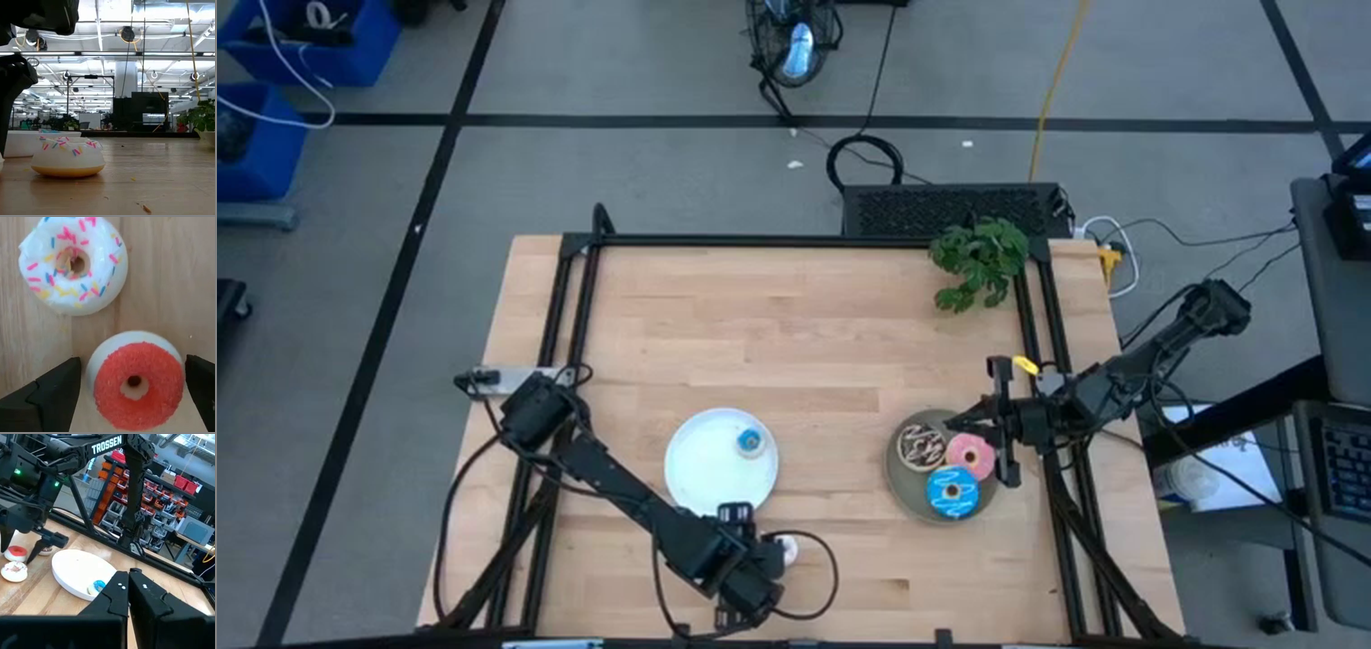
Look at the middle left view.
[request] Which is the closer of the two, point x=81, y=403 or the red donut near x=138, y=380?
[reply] the red donut near x=138, y=380
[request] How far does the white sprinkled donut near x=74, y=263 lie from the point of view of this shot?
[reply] 9.4 cm
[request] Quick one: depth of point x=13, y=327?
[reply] 11.0 cm
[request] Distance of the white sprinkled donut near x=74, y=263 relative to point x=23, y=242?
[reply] 2.4 cm
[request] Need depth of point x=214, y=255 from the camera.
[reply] 10.8 cm
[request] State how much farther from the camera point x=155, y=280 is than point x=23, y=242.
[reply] 2.0 cm
